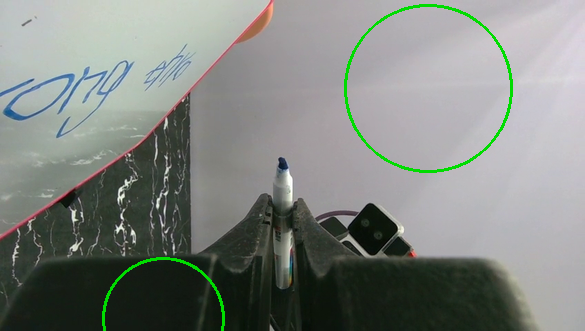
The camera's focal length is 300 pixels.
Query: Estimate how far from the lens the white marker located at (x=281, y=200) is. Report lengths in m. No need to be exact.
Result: Approx. 0.12 m
